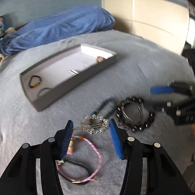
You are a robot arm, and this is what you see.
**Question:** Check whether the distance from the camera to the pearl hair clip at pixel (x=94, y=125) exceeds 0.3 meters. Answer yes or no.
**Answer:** No

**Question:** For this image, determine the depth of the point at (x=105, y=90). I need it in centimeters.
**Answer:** 21.5 centimeters

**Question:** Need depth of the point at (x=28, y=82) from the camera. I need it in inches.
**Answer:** 9.2 inches

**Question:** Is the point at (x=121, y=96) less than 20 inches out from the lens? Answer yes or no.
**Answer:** Yes

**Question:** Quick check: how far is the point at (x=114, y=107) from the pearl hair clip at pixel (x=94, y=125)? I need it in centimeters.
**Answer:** 6.5 centimeters

